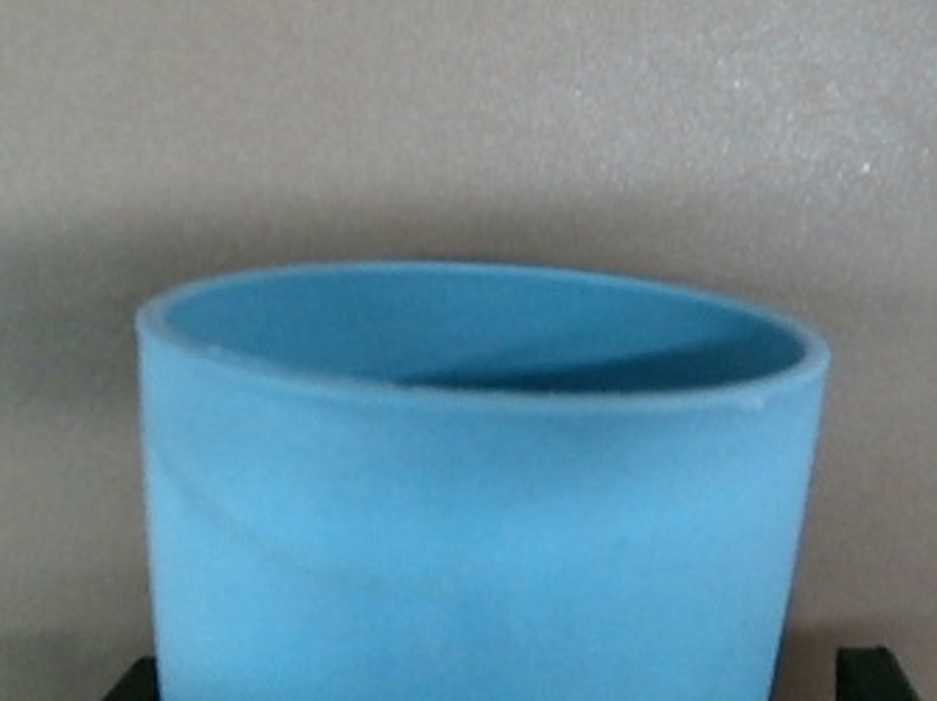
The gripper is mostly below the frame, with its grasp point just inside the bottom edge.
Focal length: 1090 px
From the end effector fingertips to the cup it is 2.9 in.
